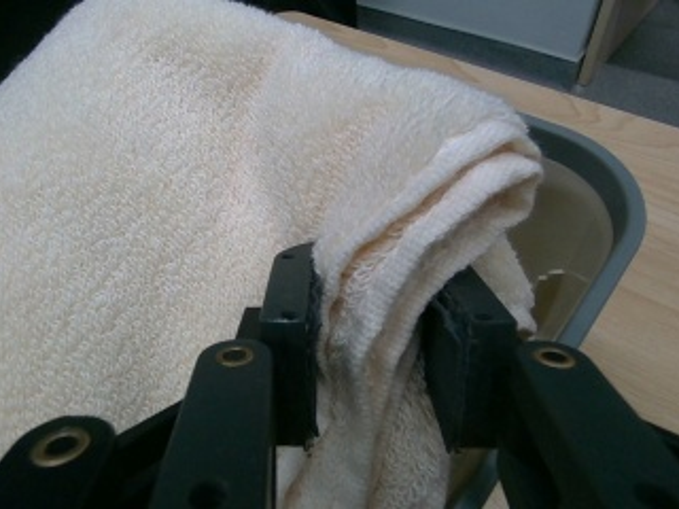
**Question:** Guess how far the spot at pixel 671,378 is from the lens. (Unit: centimetres) Answer in JSON.
**Answer:** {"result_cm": 18.9}

**Question:** How far away does the spot at pixel 648,244 sit from the point where this was shot? (Unit: centimetres) Answer in JSON.
**Answer:** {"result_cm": 22.9}

**Question:** Compared with the spot at pixel 533,85, is the spot at pixel 495,49 closer to the camera? Answer in JSON.
**Answer:** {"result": false}

**Question:** Work out how far the spot at pixel 667,168 is from the camera's viewpoint. (Unit: centimetres) Answer in JSON.
**Answer:** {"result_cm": 25.8}

**Question:** Of the spot at pixel 582,170 and the spot at pixel 601,289, which has the smaller depth? Answer in JSON.
**Answer:** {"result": "spot at pixel 601,289"}

